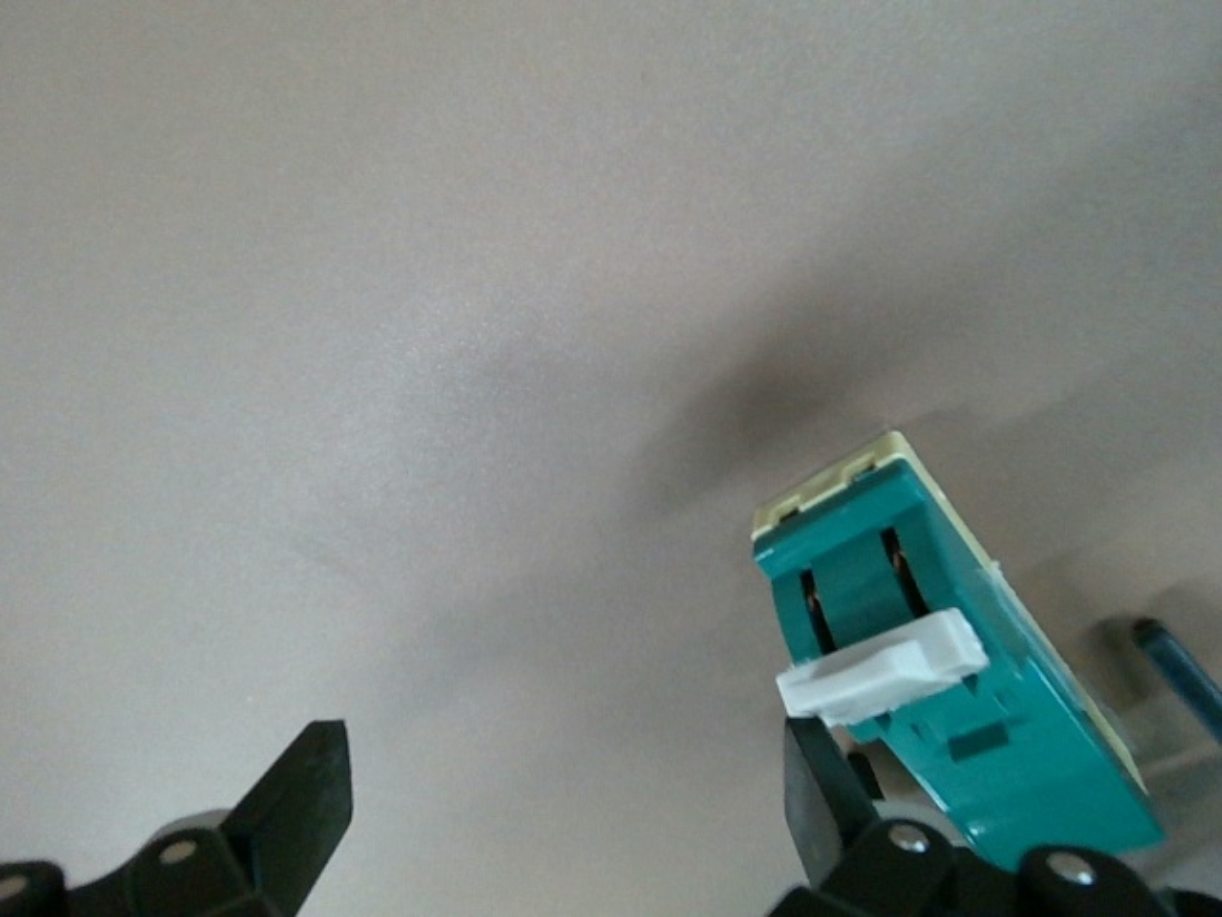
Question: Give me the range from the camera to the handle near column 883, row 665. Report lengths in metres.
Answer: Around 0.152 metres.

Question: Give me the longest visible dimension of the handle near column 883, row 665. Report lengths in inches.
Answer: Maybe 1.7 inches.

